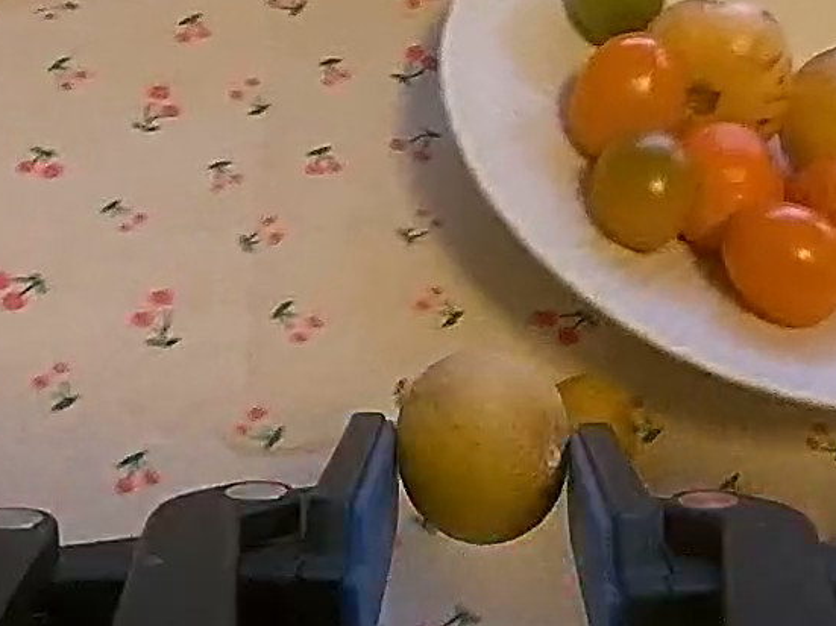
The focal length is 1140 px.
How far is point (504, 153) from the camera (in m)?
0.302
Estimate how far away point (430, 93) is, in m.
0.368
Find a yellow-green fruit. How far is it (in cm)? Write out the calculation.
Position in the image: (484, 447)
Opposite edges: (478, 350), (489, 544)
Apparent size = √((489 − 478)² + (544 − 350)²) = 194 px
Physical size ≈ 2.7 cm
Distance from the camera = focal length × physical size / apparent size = 1140 × 2.7 / 194 = 15.9 cm
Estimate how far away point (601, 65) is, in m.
0.316
